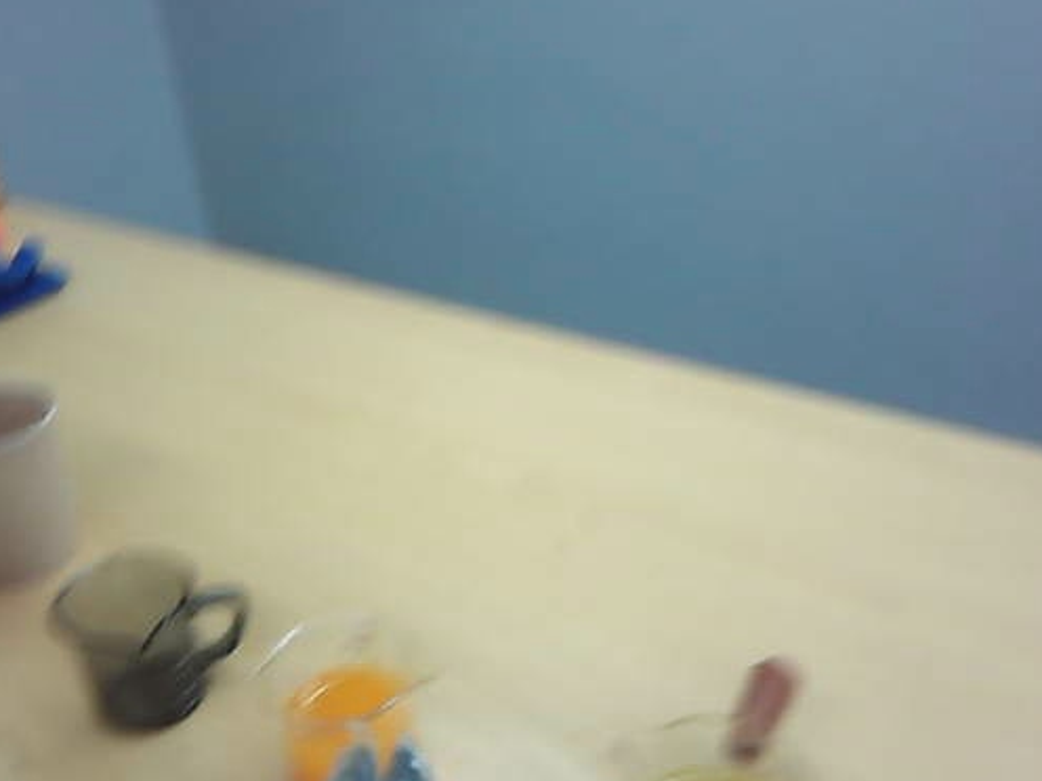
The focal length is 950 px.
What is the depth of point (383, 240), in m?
2.33
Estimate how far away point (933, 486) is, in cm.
56.7
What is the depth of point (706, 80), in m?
1.65
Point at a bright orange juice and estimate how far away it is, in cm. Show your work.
Pixel: (328, 708)
Endpoints: (288, 754), (401, 694)
Span in the image = sqrt((401 - 288)**2 + (754 - 694)**2) = 128 px
Physical span ~ 4.9 cm
Distance = focal length * physical span / span in the image = 950 * 4.9 / 128 = 36.4 cm
